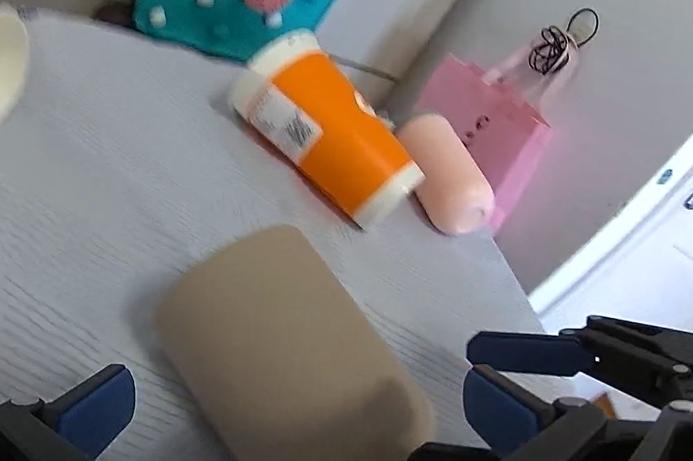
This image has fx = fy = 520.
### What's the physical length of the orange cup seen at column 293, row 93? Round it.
I'd say 14 cm.

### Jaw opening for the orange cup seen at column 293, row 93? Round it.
7 cm, roughly.

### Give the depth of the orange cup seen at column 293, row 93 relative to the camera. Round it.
33 cm.

